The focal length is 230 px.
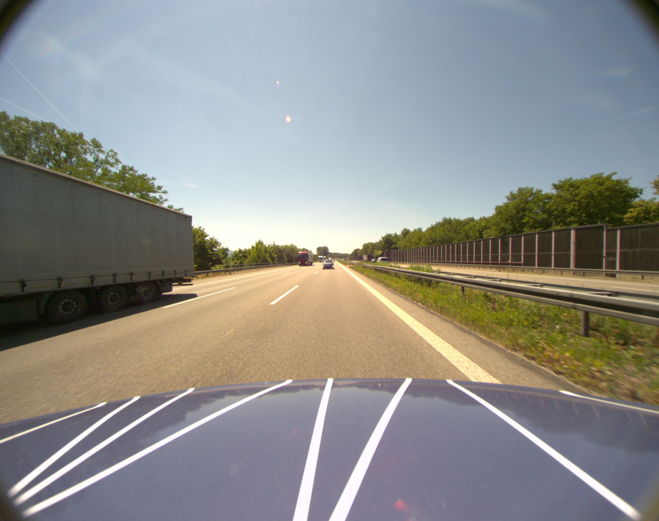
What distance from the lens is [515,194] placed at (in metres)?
33.4

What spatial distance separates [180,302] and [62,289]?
3.97 meters

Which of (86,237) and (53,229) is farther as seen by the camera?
(86,237)

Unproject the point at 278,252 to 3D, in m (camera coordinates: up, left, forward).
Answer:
(3.44, 16.85, 75.10)

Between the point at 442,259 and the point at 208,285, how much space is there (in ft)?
157

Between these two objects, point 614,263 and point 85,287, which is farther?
point 614,263

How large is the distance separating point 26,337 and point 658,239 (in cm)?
3448

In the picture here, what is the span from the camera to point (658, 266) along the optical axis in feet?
57.6

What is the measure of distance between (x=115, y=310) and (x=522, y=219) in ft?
135

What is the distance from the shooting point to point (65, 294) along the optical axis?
623cm

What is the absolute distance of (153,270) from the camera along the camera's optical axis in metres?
9.24

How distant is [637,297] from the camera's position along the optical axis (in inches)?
372

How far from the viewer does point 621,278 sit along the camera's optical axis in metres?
17.8

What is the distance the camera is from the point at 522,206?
30.8 metres

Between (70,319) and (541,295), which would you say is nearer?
(541,295)

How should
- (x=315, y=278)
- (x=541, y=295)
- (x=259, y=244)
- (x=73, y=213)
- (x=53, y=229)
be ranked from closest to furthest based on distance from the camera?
(x=541, y=295) < (x=53, y=229) < (x=73, y=213) < (x=315, y=278) < (x=259, y=244)

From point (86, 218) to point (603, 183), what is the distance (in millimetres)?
41162

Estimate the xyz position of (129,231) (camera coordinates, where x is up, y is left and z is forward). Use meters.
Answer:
(1.12, 7.18, 8.25)

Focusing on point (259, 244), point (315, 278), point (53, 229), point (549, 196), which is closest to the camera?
point (53, 229)

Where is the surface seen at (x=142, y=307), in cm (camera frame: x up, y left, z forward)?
(-173, 729, 897)

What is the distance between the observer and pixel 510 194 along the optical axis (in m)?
33.7

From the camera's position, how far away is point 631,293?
34.7 ft

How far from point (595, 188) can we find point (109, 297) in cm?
4293
